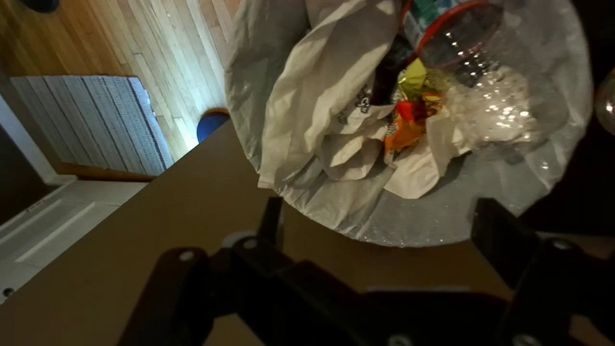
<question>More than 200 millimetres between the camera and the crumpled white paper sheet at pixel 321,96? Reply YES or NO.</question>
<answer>YES</answer>
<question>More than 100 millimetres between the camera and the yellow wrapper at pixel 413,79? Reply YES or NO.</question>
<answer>YES</answer>
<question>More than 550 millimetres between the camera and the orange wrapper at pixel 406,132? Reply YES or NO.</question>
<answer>NO</answer>
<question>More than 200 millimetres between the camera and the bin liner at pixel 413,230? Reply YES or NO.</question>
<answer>YES</answer>
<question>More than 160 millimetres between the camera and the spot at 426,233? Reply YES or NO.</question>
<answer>YES</answer>
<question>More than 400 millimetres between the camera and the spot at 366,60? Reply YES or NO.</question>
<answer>NO</answer>
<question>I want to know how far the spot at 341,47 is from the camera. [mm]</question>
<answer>Maybe 311 millimetres.</answer>
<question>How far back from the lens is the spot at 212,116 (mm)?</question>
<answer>Looks like 1780 millimetres.</answer>
